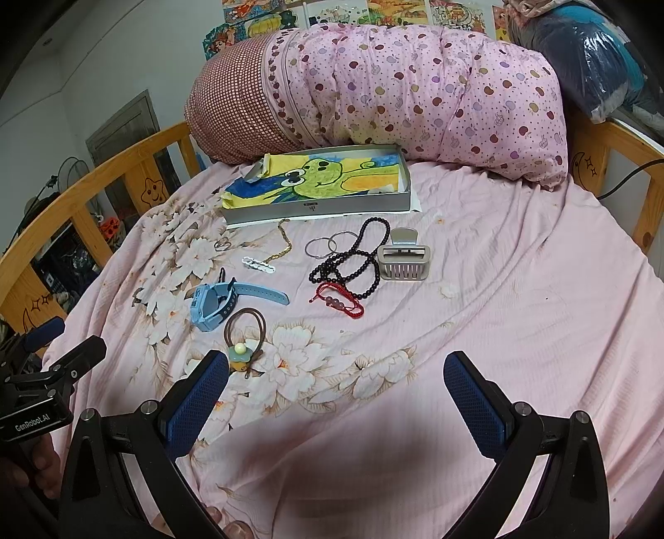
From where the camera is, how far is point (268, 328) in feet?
0.872

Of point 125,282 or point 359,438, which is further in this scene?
point 125,282

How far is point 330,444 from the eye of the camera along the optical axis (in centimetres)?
16.7

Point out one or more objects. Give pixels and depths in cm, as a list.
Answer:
- shallow gray box [316,207]: 41.6 cm

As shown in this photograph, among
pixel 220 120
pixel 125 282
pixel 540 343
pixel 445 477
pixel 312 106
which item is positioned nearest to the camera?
pixel 445 477

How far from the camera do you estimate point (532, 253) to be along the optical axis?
25.2 cm

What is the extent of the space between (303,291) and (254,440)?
7.00 inches

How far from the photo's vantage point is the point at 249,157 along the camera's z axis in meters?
0.692

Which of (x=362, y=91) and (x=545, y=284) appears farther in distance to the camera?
(x=362, y=91)

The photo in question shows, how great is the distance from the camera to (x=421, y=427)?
6.54 inches

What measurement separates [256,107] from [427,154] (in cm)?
42.6

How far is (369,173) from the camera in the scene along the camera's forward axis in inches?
20.02

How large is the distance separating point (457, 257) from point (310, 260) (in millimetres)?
194

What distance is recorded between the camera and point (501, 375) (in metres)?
0.180

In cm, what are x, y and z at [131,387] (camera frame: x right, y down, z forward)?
(-24.9, 13.2, 21.8)

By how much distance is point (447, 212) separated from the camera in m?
0.375

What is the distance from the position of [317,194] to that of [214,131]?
0.414 m

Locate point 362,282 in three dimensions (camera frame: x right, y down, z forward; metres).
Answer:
(0.032, 0.004, 0.298)
